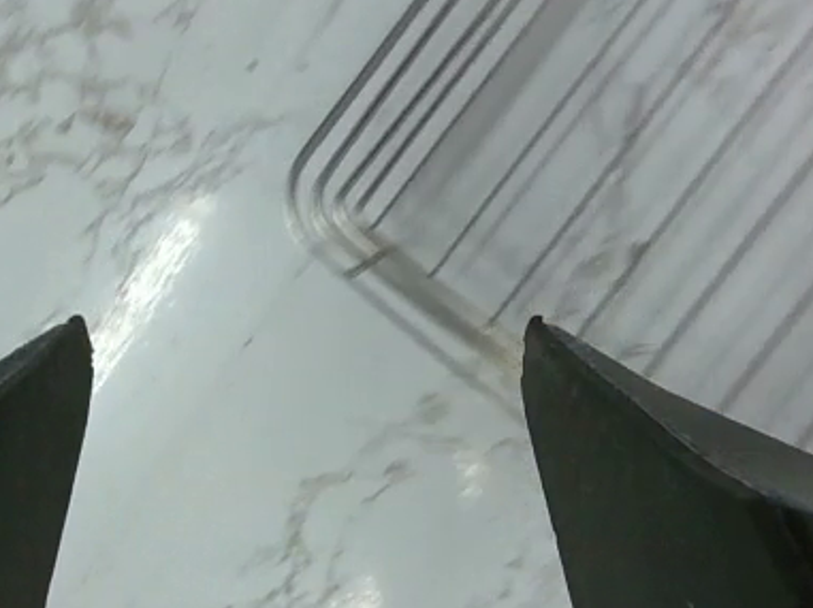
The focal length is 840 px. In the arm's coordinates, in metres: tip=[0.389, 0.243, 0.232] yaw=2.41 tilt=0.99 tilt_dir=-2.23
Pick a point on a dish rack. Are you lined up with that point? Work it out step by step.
Dish rack: pixel (683, 114)
Spot straight below the gripper: (370, 343)
Error right in the picture ≈ 0.135 m
Error up in the picture ≈ 0.094 m
Picture right, in the arm's axes = (cos(yaw), sin(yaw)) = (cos(2.41), sin(2.41)) = (-0.744, 0.668)
Picture up, in the arm's axes = (-sin(yaw), cos(yaw)) = (-0.668, -0.744)
Move = error right × picture right + error up × picture up = 0.135 × (-0.744, 0.668) + 0.094 × (-0.668, -0.744) = (-0.163, 0.020) m
Goal = tip + move = (0.389, 0.243) + (-0.163, 0.020) = (0.226, 0.263) m
Length of the move = √((-0.163)² + 0.020²) = 0.164 m
Lined up (within 0.02 m)? 0.164 ≥ 0.02, so no
